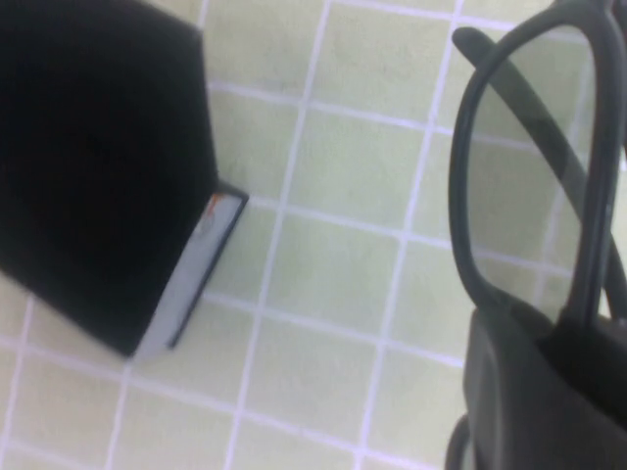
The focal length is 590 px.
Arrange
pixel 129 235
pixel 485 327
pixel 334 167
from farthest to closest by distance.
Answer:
pixel 334 167 > pixel 129 235 > pixel 485 327

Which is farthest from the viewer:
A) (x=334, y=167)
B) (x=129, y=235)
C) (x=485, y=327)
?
(x=334, y=167)

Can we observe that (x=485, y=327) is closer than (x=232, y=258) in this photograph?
Yes

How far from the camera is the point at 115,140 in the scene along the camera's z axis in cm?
20.6

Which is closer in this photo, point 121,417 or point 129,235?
point 129,235

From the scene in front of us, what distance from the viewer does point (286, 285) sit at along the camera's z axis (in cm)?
23.5

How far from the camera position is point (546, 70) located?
20.2 cm

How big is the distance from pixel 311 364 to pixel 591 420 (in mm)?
168

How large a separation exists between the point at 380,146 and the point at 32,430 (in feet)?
0.612

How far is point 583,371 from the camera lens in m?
0.107

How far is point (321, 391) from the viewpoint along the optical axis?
0.231 metres

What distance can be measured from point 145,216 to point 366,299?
87 millimetres

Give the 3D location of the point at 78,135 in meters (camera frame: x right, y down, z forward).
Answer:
(-0.081, -0.039, 0.210)

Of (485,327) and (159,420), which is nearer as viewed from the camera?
(485,327)

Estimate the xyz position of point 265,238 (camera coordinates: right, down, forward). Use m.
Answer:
(-0.018, -0.004, 0.237)

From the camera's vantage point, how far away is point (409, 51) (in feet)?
0.754

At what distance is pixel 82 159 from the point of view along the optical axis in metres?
0.210

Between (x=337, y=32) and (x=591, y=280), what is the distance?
154 mm

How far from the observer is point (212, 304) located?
0.241m

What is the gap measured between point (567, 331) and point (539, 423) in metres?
0.051

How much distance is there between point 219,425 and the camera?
23.8 cm

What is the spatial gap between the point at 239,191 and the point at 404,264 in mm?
71

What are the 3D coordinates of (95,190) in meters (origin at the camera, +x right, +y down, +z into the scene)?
(-0.075, -0.020, 0.209)
